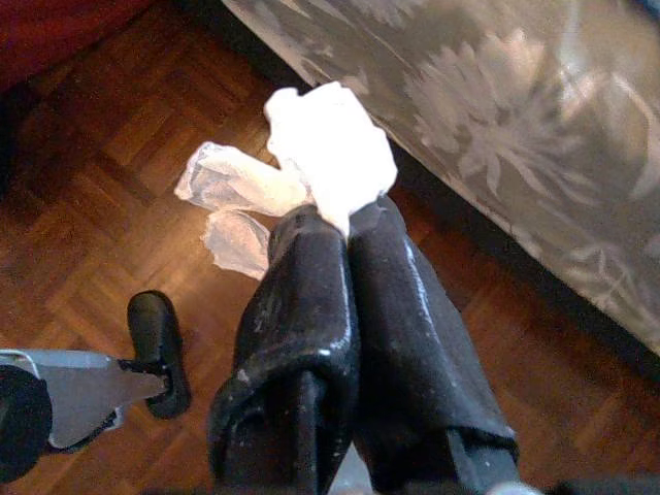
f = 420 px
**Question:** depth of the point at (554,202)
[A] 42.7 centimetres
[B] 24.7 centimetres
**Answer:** A

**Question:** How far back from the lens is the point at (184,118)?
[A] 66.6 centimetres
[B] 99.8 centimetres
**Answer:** A

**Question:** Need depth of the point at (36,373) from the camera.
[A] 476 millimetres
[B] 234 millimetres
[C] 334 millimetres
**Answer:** C

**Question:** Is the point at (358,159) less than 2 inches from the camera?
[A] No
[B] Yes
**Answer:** A

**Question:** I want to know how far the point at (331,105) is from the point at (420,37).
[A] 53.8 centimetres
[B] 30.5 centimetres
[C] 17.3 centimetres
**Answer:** B

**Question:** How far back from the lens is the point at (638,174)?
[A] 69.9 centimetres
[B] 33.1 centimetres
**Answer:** B

